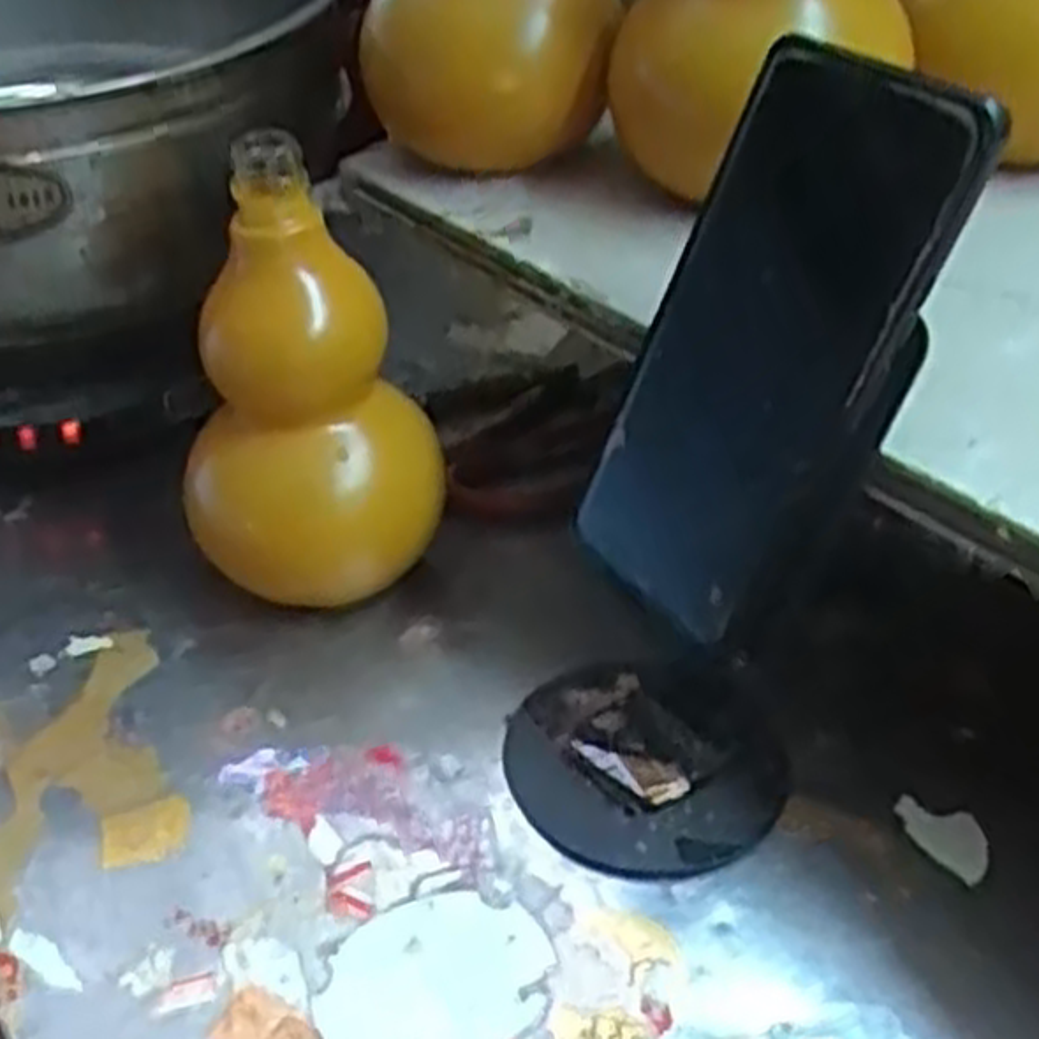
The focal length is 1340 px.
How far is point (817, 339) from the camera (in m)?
0.39
